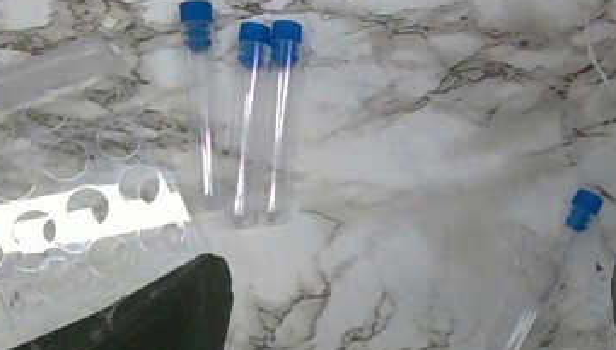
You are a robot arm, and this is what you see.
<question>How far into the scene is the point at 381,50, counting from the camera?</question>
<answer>32.5 centimeters</answer>
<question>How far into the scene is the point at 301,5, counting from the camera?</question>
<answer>32.7 centimeters</answer>
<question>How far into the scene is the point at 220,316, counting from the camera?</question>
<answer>14.9 centimeters</answer>
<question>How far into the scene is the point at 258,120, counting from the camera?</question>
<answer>32.1 centimeters</answer>
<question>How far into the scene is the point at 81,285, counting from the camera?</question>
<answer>31.3 centimeters</answer>
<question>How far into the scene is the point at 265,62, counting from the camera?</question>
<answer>31.8 centimeters</answer>
